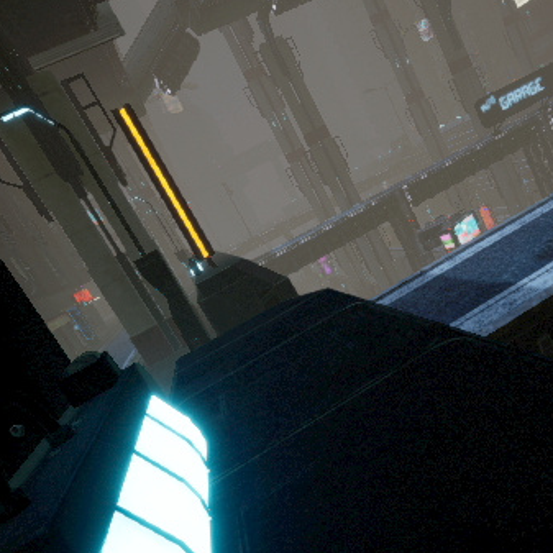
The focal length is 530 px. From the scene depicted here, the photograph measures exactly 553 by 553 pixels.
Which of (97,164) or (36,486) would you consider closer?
(36,486)

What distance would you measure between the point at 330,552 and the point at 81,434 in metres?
0.59

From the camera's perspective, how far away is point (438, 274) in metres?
10.3

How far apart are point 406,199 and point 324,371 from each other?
38.4m

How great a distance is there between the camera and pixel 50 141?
1645 cm

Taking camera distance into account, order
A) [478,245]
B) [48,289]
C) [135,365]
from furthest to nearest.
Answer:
[48,289], [478,245], [135,365]

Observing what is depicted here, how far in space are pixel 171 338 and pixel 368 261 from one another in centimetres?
3337

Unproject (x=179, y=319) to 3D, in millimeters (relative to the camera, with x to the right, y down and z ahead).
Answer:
(-2168, 1054, 12824)

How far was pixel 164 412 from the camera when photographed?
1707 millimetres

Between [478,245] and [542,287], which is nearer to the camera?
[542,287]

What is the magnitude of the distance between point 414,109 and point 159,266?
175 feet

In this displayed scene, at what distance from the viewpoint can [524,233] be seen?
390 inches

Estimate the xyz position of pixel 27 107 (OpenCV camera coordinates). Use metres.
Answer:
(-5.08, -3.48, 12.32)

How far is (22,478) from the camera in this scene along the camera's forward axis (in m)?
1.09

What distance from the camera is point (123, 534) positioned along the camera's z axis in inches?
37.3

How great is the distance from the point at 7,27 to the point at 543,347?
18333mm

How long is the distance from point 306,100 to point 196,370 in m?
46.6

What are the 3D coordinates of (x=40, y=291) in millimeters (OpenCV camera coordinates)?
(-11881, 924, 29571)

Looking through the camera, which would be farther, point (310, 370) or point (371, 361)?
point (310, 370)

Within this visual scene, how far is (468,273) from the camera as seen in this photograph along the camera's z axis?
30.8 ft

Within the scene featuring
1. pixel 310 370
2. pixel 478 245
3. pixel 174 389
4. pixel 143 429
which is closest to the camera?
pixel 143 429

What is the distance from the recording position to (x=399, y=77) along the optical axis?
58.9 meters

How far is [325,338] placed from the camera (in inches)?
99.5
